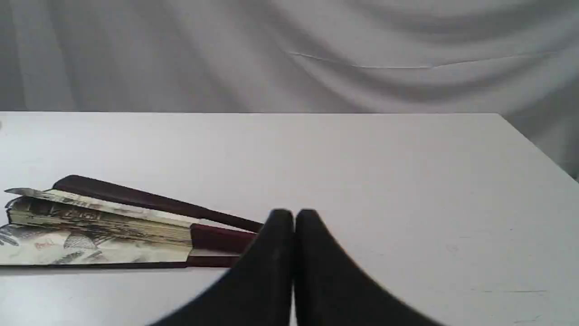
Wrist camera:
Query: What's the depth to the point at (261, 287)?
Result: The point at (261, 287) sits about 0.074 meters away.
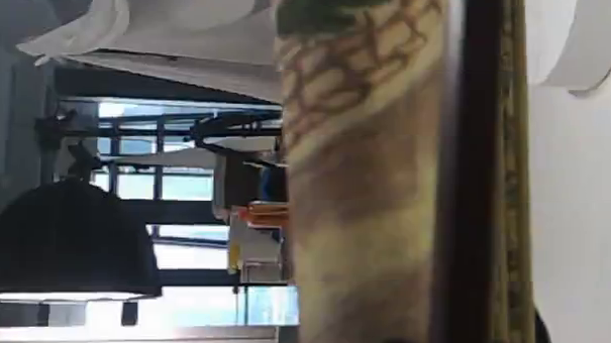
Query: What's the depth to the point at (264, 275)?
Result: The point at (264, 275) sits about 3.862 meters away.
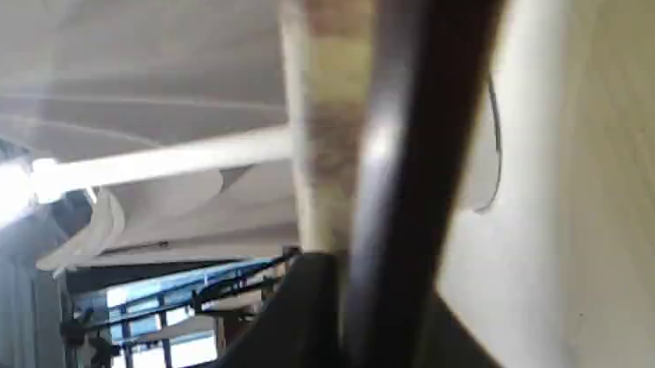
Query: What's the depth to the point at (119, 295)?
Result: The point at (119, 295) sits about 5.943 meters away.
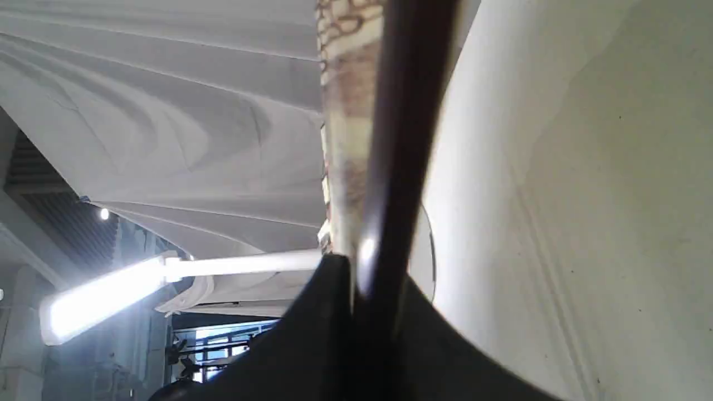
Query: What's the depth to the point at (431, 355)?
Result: The point at (431, 355) sits about 0.074 meters away.
